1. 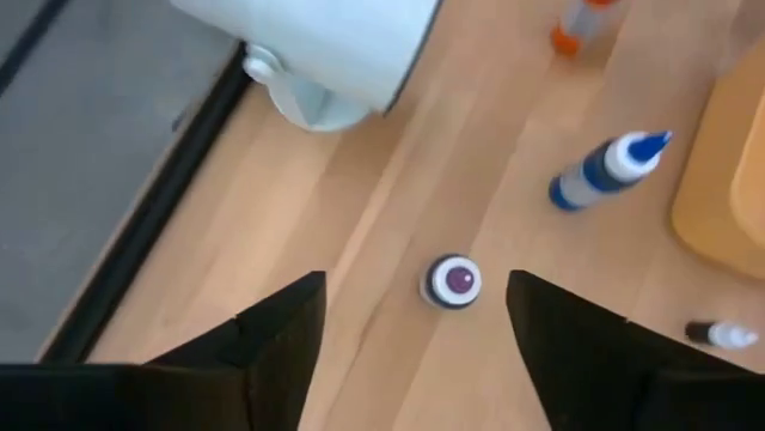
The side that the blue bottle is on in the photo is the right.
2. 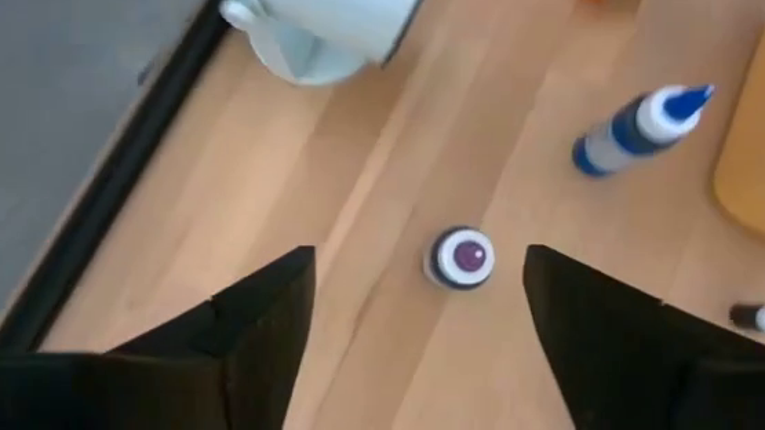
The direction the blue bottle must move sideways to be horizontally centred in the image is left.
